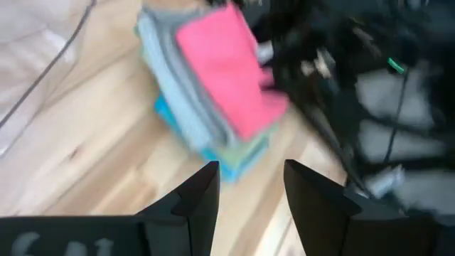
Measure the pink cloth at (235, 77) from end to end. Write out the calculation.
Real span ≈ 15.4 cm
Edges: (203, 17), (263, 128)
Span in the image = sqrt((263 - 203)^2 + (128 - 17)^2) = 126 px
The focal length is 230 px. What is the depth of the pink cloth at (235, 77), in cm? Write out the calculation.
Depth = focal length * real span / span in the image = 230 * 15.4 / 126 = 28.1 cm
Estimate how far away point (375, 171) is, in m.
0.483
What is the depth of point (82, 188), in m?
0.249
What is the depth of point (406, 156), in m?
0.444
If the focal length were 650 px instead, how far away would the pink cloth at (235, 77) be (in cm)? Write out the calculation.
Depth = focal length * real span / span in the image = 650 * 15.4 / 126 = 79.4 cm
